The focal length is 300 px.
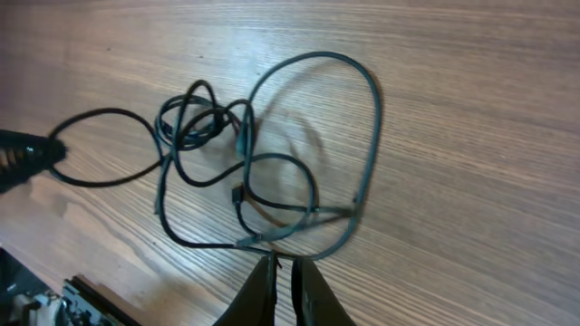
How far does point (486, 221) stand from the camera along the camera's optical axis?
257 mm

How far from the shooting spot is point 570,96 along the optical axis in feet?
0.766

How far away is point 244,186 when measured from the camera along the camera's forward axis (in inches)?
14.34

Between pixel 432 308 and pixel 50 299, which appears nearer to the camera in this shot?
pixel 432 308

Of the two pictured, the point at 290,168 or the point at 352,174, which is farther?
the point at 290,168

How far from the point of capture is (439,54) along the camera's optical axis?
274 millimetres

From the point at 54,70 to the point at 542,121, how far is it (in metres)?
0.731

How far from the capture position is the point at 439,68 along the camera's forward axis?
0.897ft

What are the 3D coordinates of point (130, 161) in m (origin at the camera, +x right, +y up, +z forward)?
(-0.243, 0.001, 0.455)

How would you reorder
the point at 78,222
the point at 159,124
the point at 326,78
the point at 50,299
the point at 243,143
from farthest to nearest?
1. the point at 50,299
2. the point at 78,222
3. the point at 159,124
4. the point at 243,143
5. the point at 326,78

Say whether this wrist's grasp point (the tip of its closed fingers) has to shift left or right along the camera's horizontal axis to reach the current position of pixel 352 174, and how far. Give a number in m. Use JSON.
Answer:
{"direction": "right", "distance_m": 0.068}

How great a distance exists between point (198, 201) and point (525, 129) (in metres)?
0.362

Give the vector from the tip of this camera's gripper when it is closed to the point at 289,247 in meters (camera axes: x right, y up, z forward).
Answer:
(0.003, -0.063, 0.243)

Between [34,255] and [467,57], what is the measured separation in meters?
0.784

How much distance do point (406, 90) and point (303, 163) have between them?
0.130 metres

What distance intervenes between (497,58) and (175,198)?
404 millimetres

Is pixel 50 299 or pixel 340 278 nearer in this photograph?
pixel 340 278

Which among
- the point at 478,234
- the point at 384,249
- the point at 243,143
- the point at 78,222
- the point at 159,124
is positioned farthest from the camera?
the point at 78,222

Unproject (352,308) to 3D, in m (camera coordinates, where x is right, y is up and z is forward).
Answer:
(0.069, -0.153, 0.306)

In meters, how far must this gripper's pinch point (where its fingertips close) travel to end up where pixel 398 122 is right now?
0.235

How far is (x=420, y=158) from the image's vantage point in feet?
0.919

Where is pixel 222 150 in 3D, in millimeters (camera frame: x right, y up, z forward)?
(-83, 15, 380)

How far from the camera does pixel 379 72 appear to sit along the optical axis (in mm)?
297

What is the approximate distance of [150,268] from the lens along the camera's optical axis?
0.436m

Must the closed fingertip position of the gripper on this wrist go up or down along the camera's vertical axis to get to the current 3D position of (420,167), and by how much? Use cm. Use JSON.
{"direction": "up", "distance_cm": 3.0}

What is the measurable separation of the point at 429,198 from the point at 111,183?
46.5 centimetres

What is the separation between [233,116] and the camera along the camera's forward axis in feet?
1.218
